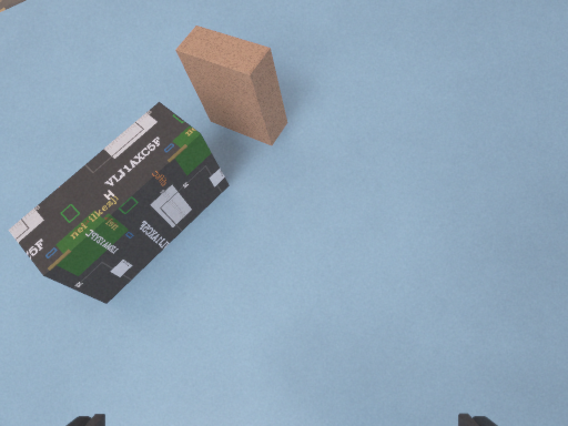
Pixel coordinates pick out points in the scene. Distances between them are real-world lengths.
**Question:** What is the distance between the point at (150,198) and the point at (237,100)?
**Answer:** 7 cm

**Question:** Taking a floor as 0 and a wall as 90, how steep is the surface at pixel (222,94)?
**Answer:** 90 degrees

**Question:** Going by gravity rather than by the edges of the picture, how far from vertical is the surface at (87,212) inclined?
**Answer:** 90 degrees

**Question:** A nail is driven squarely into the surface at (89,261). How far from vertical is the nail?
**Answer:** 90 degrees

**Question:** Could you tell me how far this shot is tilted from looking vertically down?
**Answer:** 28 degrees

